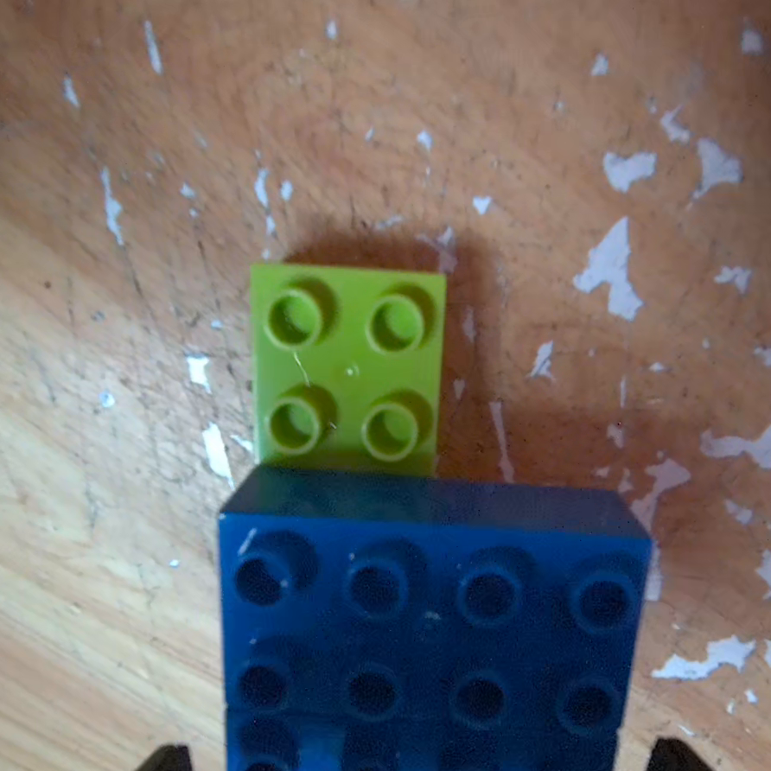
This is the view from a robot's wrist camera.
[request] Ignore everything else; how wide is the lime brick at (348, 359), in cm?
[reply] about 3.2 cm
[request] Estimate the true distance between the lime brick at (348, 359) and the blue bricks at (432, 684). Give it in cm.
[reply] about 5.3 cm
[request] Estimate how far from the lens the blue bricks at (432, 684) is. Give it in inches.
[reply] about 3.8 in
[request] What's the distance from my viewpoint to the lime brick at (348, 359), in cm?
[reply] about 10.1 cm
